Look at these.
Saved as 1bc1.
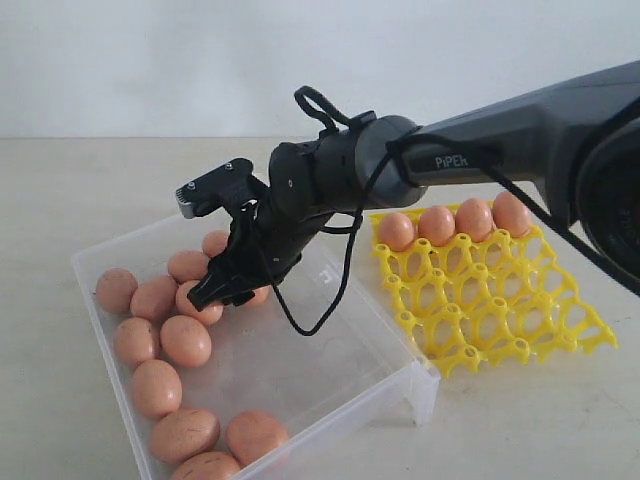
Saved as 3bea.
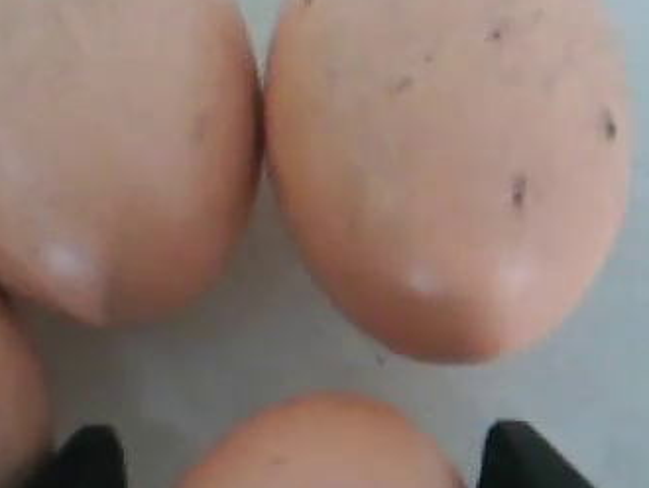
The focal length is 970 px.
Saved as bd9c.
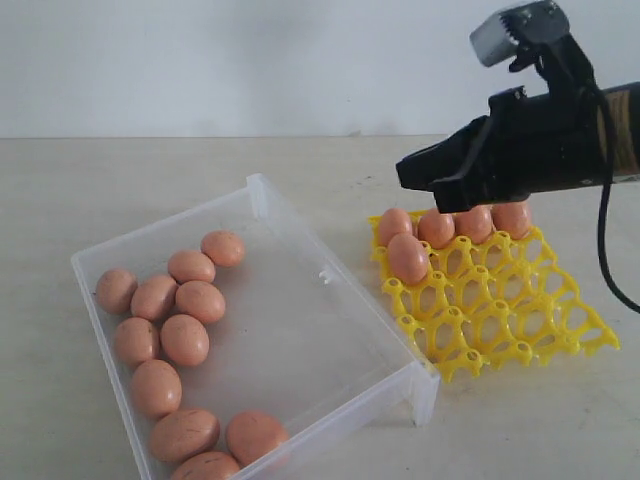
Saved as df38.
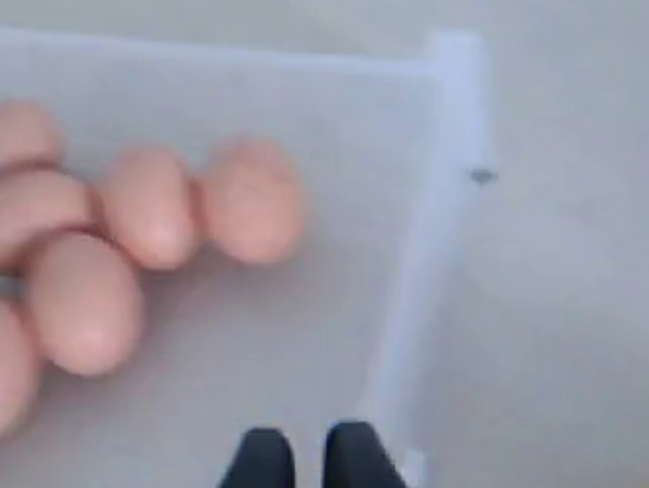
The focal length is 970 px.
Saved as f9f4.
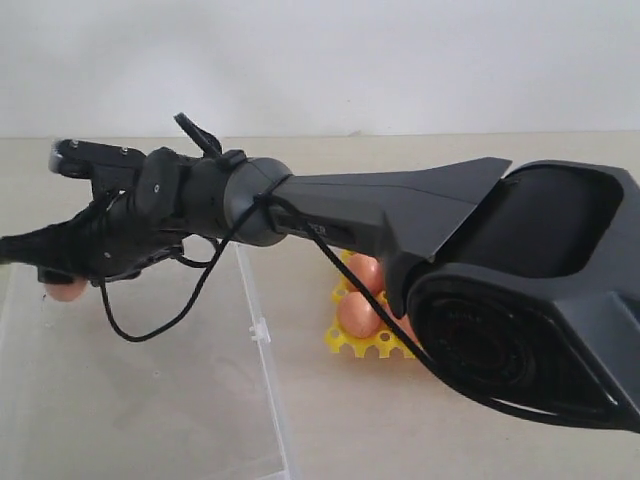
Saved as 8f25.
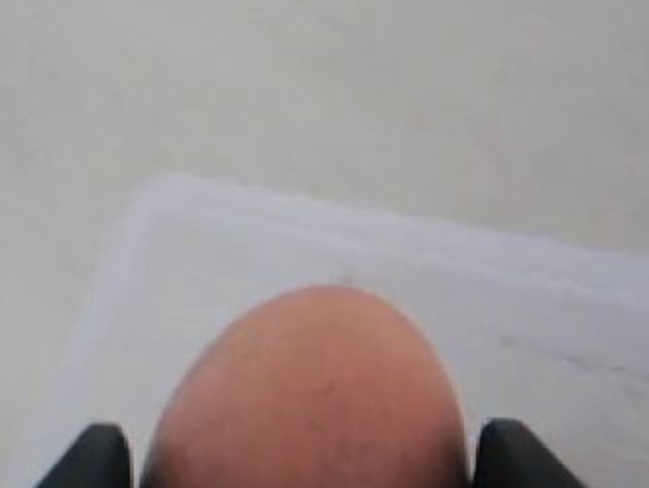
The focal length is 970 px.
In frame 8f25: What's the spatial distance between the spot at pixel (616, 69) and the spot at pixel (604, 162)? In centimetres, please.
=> 2.0 centimeters.
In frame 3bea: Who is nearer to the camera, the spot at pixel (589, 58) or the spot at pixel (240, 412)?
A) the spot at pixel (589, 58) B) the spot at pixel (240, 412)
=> A
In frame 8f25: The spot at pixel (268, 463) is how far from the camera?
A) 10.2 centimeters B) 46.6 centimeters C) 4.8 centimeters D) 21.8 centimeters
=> A
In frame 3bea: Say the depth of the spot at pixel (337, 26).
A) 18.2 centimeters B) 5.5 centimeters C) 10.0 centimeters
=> C
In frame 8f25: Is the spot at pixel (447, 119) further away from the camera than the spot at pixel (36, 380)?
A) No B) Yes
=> A
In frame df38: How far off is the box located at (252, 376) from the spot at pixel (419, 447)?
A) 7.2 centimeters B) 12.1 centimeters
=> A
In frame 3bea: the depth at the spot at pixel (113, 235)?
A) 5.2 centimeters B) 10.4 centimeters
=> B
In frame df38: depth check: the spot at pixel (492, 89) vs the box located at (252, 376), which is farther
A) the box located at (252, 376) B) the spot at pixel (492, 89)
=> B
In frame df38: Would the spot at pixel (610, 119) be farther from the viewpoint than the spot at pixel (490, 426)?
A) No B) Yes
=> B
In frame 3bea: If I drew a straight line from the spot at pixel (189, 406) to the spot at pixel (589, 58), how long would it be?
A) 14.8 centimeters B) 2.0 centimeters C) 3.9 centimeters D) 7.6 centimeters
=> D
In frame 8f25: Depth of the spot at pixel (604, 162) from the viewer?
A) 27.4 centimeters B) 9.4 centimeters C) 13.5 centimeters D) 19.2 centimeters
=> D
